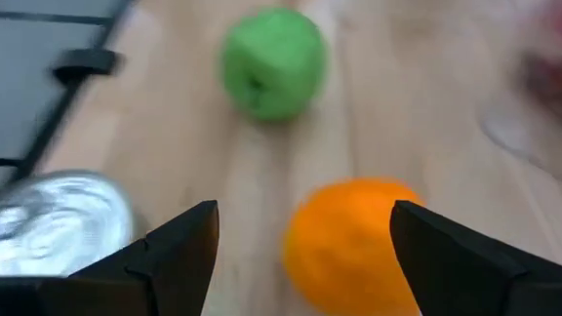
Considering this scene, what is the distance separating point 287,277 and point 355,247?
64mm

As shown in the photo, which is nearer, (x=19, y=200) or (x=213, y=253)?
(x=213, y=253)

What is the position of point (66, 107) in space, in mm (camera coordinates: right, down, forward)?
(-171, -40, 242)

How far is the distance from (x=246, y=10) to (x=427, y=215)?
0.971ft

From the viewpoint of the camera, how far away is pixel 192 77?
0.263m

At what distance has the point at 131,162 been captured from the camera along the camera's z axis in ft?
0.704

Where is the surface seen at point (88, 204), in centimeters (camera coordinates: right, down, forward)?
(-10.2, 2.5, 16.1)

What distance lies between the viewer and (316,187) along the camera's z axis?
207mm

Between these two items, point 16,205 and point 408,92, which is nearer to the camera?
point 16,205

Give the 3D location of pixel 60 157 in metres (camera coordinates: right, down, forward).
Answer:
(-0.156, 0.000, 0.215)

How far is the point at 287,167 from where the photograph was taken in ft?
0.709

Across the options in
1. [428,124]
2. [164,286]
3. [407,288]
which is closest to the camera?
[164,286]

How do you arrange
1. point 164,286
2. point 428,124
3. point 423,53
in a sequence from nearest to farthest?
point 164,286 < point 428,124 < point 423,53

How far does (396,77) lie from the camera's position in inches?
10.57

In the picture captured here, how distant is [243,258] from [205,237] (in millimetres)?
100

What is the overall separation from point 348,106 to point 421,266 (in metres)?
0.178

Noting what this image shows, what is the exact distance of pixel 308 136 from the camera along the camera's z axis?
0.760 feet

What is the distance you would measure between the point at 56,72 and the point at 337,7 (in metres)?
0.275

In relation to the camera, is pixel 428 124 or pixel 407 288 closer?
pixel 407 288

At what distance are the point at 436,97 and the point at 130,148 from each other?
242 millimetres

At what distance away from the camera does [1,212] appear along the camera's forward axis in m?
0.158

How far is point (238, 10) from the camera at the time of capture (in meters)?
0.319

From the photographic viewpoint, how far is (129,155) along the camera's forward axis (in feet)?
0.714
